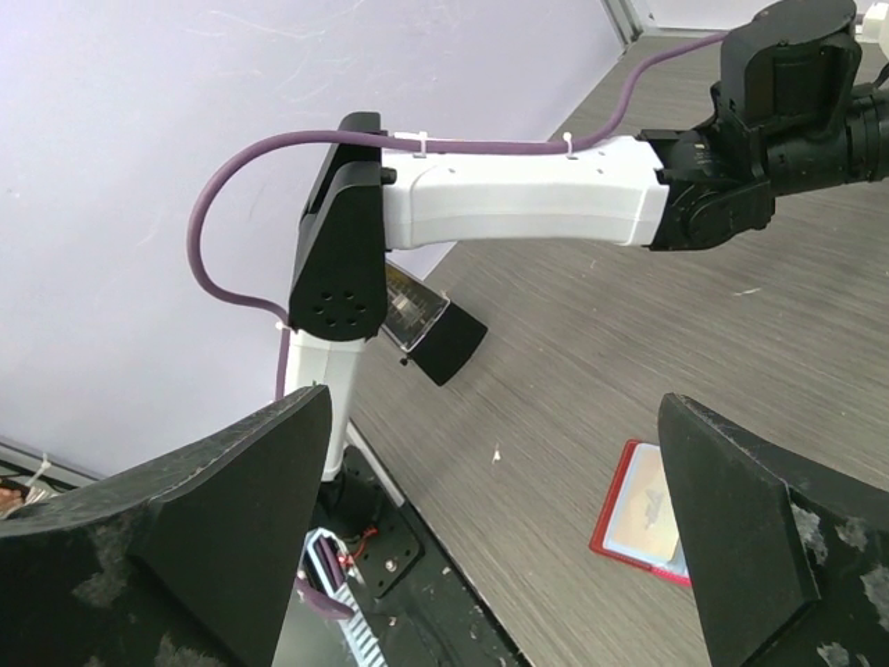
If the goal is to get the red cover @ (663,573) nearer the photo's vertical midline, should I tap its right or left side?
Right
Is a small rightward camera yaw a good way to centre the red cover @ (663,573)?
Yes
